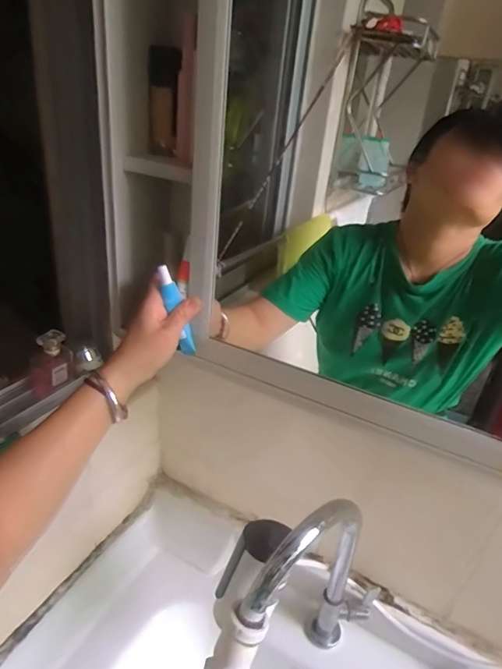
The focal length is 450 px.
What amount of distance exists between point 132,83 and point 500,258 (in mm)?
607

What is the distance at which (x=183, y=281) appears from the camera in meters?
0.506

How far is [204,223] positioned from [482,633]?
68.5 cm

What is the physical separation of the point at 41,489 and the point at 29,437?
0.161ft

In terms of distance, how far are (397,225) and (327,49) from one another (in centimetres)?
51.1

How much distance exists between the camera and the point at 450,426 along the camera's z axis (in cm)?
42.9

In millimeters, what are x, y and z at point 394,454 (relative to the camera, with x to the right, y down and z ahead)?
(207, 172, 650)

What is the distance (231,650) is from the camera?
432mm

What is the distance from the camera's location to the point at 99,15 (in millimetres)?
425

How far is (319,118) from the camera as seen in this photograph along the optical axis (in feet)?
3.703

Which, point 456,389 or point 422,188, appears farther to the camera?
point 456,389

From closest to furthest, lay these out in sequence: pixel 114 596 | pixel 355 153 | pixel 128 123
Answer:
pixel 128 123, pixel 114 596, pixel 355 153

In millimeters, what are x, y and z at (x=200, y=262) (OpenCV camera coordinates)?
(-54, -78, 489)

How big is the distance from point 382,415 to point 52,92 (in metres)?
0.609

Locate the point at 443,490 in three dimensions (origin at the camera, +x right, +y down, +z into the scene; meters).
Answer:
(0.259, 0.211, 0.610)

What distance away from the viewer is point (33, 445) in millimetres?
425

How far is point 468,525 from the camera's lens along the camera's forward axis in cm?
59.8

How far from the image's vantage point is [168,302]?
1.637ft

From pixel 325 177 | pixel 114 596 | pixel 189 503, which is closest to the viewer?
pixel 114 596

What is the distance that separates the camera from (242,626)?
0.437m

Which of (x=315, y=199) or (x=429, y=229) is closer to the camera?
(x=429, y=229)

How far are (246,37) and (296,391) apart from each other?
1.062 meters
